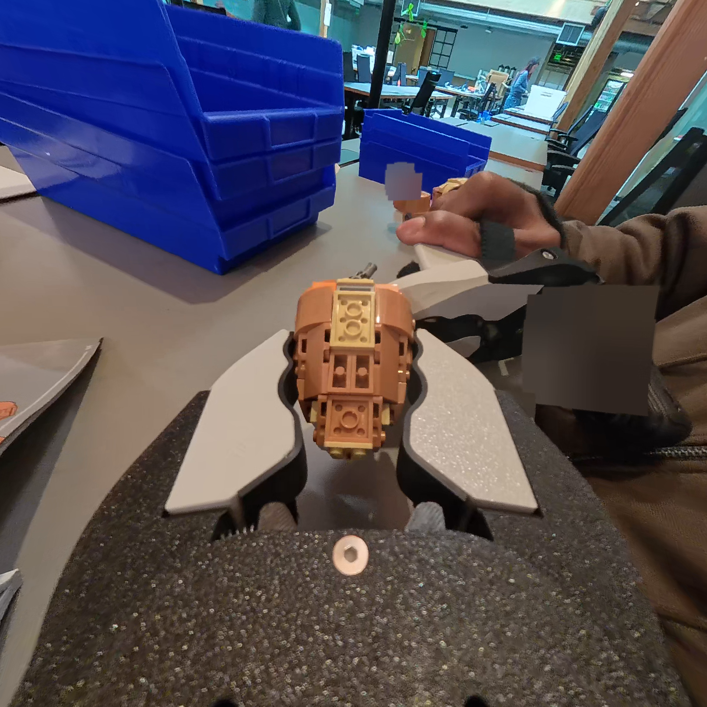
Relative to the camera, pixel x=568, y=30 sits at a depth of 4.701 m.
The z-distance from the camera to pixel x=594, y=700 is 0.036 m.
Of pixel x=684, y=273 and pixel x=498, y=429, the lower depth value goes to pixel x=498, y=429.
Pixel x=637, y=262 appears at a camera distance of 0.256 m.
